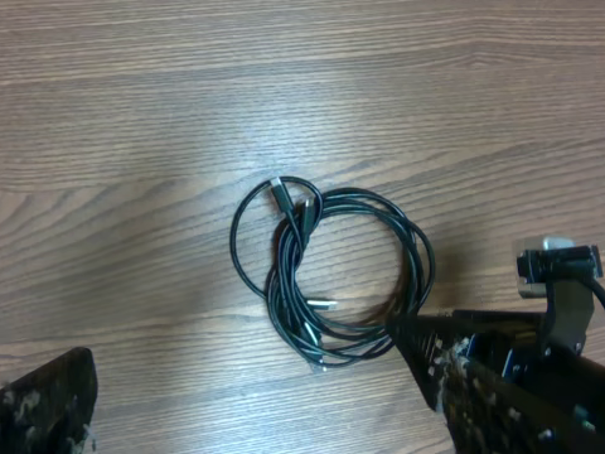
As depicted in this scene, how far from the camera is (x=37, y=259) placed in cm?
32.7

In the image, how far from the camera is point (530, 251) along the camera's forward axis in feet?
0.932

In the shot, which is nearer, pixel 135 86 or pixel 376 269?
pixel 135 86

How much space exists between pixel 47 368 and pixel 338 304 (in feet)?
1.075

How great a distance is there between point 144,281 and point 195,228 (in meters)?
0.064

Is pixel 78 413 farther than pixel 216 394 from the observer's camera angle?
No

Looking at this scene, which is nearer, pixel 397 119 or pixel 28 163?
pixel 28 163

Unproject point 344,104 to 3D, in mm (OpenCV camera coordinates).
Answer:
(38, -113, 379)

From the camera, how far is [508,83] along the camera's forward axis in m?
0.415

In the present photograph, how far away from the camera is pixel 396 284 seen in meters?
0.401

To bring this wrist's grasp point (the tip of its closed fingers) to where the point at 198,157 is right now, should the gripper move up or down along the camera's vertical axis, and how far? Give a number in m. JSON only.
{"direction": "up", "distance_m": 0.095}

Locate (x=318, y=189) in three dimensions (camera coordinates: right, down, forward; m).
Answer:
(0.013, -0.033, 0.370)

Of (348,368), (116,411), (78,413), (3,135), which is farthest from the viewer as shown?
(348,368)

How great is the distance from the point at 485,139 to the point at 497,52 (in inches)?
3.35

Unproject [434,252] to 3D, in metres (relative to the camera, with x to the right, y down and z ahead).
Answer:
(0.127, 0.025, 0.408)

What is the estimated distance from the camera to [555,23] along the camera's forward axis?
0.422 metres

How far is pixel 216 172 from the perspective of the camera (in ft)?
1.170

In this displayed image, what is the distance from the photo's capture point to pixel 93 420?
0.345 metres

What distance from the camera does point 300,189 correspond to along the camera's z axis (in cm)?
37.5

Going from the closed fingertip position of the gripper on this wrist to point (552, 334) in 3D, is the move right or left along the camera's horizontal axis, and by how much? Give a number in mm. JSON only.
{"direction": "right", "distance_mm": 169}

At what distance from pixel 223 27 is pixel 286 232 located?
0.187m

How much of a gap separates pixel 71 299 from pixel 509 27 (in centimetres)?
48.1

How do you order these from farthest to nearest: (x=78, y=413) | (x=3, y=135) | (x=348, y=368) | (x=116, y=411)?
(x=348, y=368)
(x=116, y=411)
(x=3, y=135)
(x=78, y=413)

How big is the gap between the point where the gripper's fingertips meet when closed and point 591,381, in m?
0.241

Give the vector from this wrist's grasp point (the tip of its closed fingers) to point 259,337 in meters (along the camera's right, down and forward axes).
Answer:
(-0.033, 0.067, 0.279)

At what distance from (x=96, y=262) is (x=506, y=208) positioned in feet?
1.284

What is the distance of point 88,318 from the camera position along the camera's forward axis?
33.9cm
